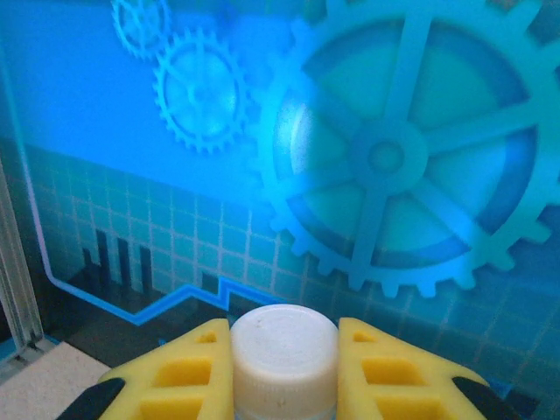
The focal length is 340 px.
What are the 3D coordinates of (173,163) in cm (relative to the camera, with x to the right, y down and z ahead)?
(-13.0, -6.1, 41.2)

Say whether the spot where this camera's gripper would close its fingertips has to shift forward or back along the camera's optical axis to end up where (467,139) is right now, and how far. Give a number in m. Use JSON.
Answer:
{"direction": "forward", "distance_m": 0.185}

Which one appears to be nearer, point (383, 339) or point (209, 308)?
point (383, 339)

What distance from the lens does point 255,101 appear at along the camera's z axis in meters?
0.342

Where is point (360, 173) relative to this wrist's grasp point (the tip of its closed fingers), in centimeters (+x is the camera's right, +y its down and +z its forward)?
(7.4, -7.2, 23.1)

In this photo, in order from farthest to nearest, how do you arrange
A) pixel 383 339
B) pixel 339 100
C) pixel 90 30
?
1. pixel 90 30
2. pixel 339 100
3. pixel 383 339

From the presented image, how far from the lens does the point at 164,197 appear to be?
43.6 cm

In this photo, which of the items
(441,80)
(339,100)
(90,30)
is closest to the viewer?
(441,80)

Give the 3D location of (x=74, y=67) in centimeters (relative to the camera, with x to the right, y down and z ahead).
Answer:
(-25.9, -18.3, 42.4)

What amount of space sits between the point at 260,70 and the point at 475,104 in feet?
0.628

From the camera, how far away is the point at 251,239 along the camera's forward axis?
0.402 m

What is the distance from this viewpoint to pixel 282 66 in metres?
0.320

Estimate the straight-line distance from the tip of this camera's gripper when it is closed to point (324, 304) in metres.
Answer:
0.309

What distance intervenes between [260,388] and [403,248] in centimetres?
29.6

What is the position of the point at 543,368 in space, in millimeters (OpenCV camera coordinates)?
(242, 143, 313)

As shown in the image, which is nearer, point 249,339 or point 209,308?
point 249,339

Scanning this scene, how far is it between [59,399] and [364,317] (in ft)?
1.776

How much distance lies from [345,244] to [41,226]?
0.520 meters

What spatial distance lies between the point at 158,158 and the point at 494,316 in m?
0.399

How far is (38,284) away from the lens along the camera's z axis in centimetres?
64.7

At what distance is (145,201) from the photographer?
453mm

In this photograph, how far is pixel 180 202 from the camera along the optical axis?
0.429 metres

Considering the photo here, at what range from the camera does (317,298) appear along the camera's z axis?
392mm

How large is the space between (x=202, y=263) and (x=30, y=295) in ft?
1.483

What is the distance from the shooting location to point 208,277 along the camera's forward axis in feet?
1.483

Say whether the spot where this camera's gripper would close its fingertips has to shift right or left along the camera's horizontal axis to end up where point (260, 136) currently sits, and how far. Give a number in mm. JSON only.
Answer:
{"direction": "left", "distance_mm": 23}

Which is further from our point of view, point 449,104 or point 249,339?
point 449,104
